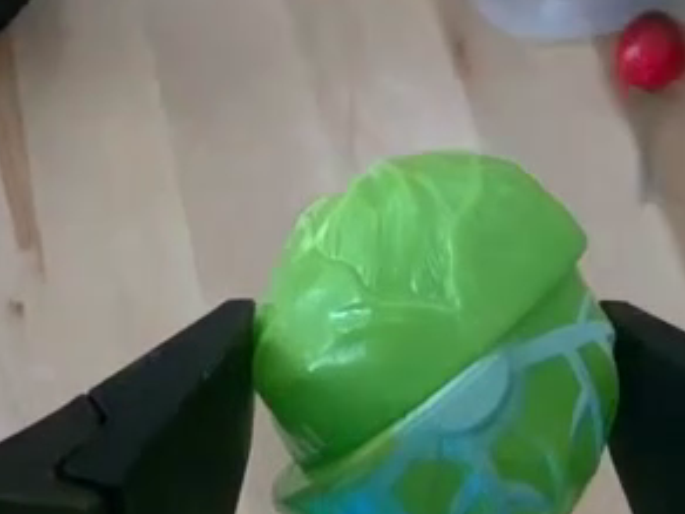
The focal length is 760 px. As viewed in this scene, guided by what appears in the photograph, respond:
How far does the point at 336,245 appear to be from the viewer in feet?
0.306

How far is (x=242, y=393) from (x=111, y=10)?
17.9 centimetres

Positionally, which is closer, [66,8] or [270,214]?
[270,214]

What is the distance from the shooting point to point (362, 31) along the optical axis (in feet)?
0.746

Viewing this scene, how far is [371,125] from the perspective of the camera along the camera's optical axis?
0.723 ft

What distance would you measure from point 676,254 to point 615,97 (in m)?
0.049

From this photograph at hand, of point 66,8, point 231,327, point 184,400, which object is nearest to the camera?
point 184,400

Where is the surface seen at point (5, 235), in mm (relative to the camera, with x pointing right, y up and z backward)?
(-96, 6, -221)

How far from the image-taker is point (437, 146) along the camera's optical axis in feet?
0.712

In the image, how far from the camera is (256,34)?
9.04 inches

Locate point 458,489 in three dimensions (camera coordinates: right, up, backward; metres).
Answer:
(0.013, -0.026, -0.085)

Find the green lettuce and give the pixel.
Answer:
(435, 364)

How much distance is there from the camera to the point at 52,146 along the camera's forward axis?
0.226 m

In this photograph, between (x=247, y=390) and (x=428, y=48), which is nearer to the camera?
(x=247, y=390)

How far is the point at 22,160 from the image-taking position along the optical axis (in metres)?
0.226

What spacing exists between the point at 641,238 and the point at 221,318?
5.77 inches

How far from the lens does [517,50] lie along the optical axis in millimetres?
222

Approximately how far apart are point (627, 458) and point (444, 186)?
41 millimetres
